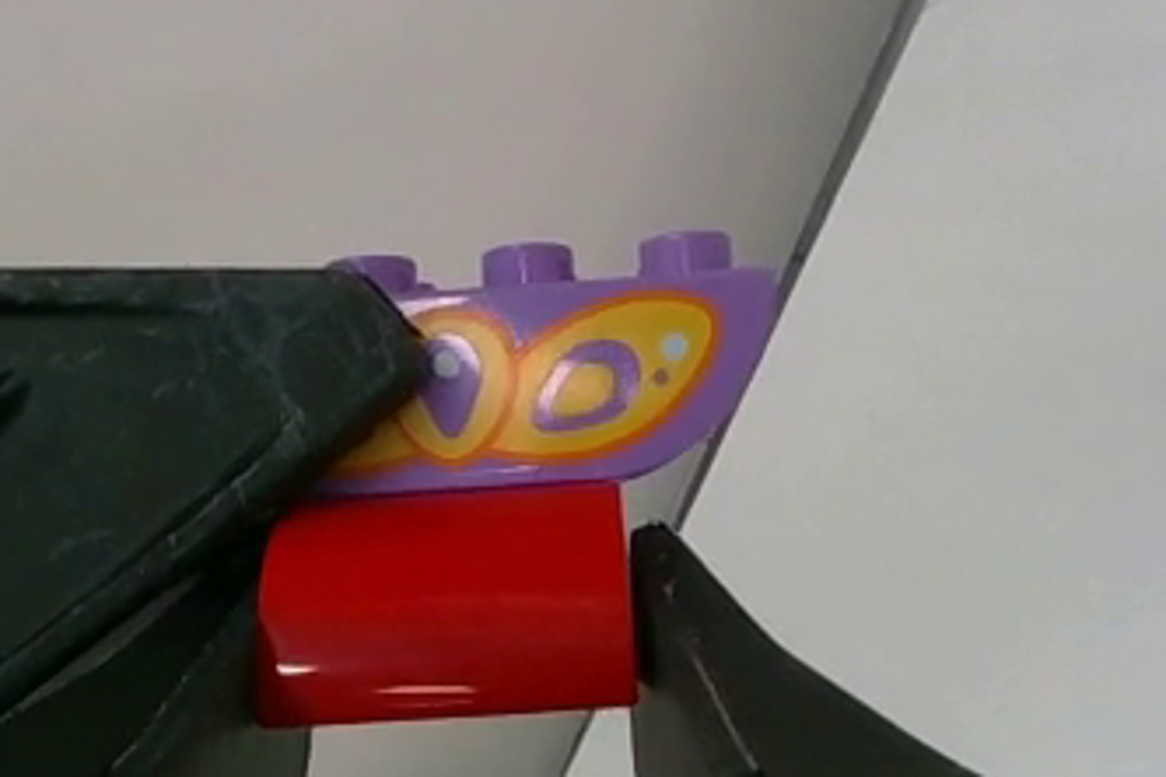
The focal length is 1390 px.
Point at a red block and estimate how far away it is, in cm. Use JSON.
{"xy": [463, 603], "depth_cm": 11.8}
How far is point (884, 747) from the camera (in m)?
0.086
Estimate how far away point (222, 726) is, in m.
0.100
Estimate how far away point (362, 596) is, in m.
0.119
